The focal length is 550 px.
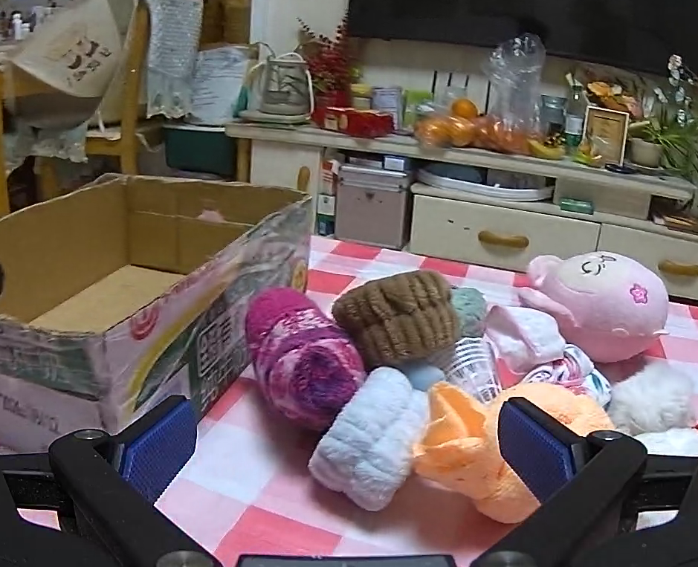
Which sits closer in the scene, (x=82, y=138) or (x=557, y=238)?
(x=557, y=238)

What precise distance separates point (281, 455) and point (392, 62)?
164.0 cm

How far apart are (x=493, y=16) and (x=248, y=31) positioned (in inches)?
34.44

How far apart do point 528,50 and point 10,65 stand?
1.531 metres

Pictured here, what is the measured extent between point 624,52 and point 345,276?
139.6 cm

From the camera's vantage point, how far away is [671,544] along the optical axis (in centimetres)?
5.3

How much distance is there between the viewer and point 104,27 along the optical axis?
56.13 inches

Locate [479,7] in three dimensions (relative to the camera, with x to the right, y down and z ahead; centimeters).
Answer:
(39.2, -83.4, 148.7)

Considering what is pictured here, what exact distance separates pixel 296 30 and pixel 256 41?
15.6 cm

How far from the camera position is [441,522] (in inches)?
8.55

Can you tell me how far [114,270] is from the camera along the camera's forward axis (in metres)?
0.432

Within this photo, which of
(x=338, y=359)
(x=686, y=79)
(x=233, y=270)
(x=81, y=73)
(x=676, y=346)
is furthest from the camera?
(x=81, y=73)

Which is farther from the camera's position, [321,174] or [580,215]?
[321,174]

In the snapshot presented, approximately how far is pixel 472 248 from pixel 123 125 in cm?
113.6

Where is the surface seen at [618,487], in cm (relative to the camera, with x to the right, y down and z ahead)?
(4.0, 3.0, 7.0)

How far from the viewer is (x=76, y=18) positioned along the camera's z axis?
1364mm

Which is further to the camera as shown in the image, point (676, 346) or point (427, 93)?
point (427, 93)

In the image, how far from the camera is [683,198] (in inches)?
49.54

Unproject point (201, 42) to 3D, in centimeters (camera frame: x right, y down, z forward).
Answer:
(-55.1, -89.3, 186.8)

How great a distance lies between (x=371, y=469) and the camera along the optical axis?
0.663 ft

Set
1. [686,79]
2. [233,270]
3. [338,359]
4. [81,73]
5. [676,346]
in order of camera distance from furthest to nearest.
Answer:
1. [81,73]
2. [686,79]
3. [676,346]
4. [233,270]
5. [338,359]

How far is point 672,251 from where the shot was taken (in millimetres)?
1279

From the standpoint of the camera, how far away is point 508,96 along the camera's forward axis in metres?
1.375
